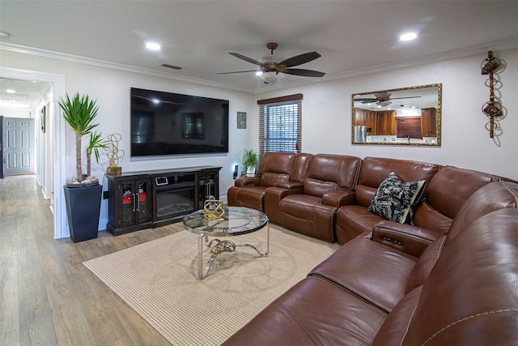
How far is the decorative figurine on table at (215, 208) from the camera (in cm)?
290.2
